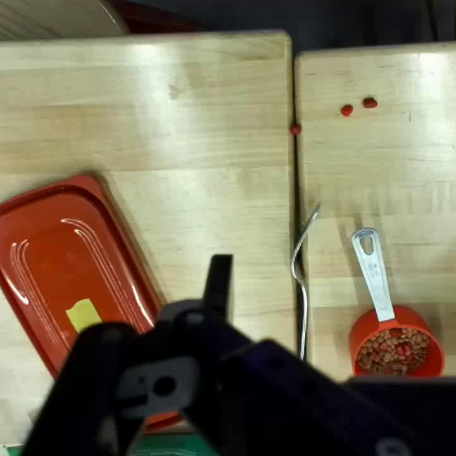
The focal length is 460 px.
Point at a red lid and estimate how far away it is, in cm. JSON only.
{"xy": [54, 242], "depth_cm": 36.9}
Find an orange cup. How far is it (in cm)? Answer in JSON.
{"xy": [367, 327], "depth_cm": 37.8}
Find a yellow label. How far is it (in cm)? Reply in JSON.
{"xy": [82, 315], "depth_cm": 38.6}
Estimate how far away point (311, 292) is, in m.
0.393
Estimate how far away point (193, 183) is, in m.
0.365
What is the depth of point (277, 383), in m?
0.086
